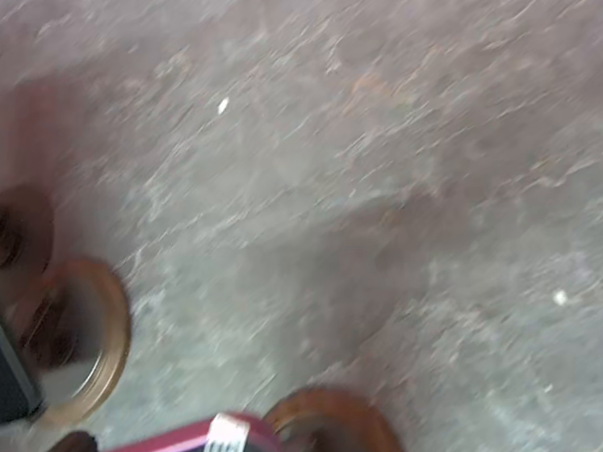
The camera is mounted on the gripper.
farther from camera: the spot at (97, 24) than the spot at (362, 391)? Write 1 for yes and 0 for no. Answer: 1
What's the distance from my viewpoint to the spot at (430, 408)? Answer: 27.6 cm
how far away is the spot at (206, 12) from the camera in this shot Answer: 38.8 cm
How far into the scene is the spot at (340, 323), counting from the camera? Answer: 30.2 cm
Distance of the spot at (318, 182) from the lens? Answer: 32.3 cm
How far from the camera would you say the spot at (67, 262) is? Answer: 37.8 cm
